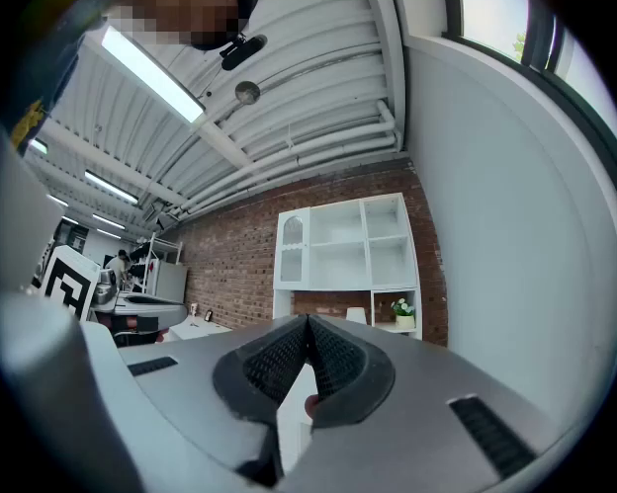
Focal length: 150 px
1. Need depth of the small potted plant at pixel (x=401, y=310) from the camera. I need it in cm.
77.9 cm.
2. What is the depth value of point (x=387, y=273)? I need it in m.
1.071 m.
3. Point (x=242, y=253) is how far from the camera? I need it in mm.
1803 mm.
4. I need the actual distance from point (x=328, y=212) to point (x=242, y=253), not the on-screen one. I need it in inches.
47.6 in.
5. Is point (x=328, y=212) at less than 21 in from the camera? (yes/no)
No.
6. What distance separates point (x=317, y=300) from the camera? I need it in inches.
50.5 in.
